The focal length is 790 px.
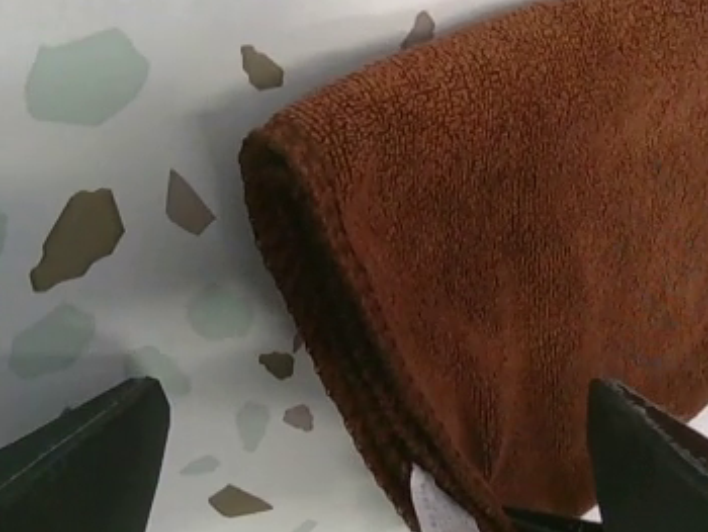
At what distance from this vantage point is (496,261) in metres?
0.179

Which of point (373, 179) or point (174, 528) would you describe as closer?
point (373, 179)

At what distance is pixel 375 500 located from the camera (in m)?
0.215

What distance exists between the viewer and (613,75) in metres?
0.177

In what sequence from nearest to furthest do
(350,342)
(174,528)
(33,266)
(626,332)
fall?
(33,266) < (350,342) < (174,528) < (626,332)

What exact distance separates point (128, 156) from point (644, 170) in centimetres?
12.8

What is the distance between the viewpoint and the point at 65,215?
0.136 m

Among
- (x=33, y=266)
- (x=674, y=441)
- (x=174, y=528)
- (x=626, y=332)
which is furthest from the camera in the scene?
(x=626, y=332)

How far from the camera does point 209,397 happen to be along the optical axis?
0.169 m

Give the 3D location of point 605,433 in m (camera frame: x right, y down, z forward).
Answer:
(0.043, 0.028, 0.130)

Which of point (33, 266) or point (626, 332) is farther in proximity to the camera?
point (626, 332)

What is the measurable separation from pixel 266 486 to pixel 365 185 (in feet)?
0.270

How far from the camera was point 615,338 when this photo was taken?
220 millimetres

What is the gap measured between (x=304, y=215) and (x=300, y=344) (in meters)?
0.042

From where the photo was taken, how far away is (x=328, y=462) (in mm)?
198

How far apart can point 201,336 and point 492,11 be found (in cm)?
9.1

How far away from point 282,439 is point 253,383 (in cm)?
2.0

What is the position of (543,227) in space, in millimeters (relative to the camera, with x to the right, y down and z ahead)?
(45, -9, 184)

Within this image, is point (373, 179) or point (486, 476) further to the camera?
point (486, 476)

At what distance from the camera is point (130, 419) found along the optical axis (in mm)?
132

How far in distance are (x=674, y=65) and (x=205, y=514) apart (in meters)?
0.154

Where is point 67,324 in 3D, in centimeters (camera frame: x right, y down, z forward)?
(-5.1, 1.0, 14.5)

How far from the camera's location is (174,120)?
139mm
